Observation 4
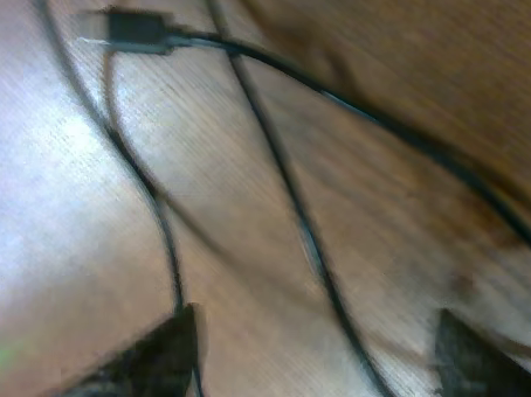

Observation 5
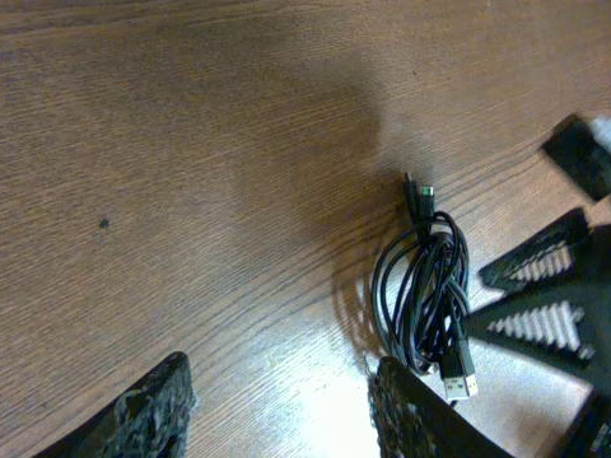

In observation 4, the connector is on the left.
